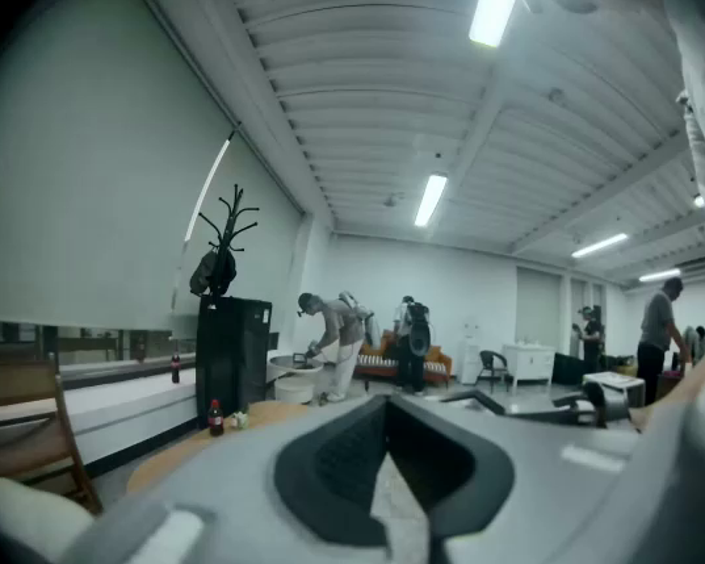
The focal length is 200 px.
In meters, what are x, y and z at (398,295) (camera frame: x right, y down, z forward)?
(0.868, 0.244, 3.665)

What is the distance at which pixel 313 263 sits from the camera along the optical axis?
3337mm

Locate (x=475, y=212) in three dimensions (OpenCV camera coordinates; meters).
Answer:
(1.931, -1.155, 2.736)

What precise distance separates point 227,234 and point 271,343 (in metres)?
2.093

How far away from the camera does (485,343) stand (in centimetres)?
319.9

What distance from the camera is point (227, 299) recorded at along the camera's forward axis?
119.2cm

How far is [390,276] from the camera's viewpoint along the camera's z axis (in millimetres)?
3761

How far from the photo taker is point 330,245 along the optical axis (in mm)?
4074

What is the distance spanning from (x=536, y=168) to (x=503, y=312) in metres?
2.773

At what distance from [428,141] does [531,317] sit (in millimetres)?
4003

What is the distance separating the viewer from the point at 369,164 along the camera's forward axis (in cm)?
232.4

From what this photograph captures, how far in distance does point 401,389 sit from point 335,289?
217.2 centimetres

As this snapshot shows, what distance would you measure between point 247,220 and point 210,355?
4.753 feet

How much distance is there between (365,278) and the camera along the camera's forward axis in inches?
150.69

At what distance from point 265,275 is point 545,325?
5419mm

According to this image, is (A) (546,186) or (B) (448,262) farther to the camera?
(B) (448,262)

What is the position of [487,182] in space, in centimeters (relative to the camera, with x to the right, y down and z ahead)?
(166.1, -131.0, 204.4)

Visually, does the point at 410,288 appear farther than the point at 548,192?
Yes

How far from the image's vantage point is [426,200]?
87.08 inches

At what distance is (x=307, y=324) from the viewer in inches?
129.24

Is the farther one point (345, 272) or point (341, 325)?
point (345, 272)
